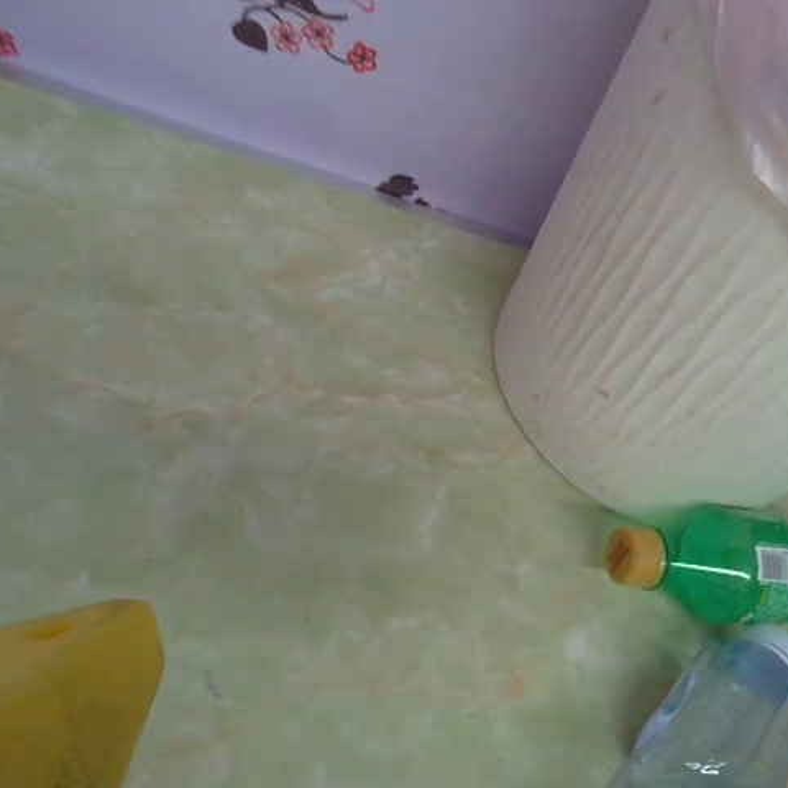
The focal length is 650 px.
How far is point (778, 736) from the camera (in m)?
0.28
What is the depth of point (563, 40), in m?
0.43
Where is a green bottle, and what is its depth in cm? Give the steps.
Position in the image: (752, 568)
Edge pixels: (744, 509), (744, 623)
Apparent size = 623 - 509 = 114 px
Physical size ≈ 5.7 cm
Depth = focal length × physical size / apparent size = 650 × 5.7 / 114 = 32.5 cm
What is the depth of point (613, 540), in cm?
33.3
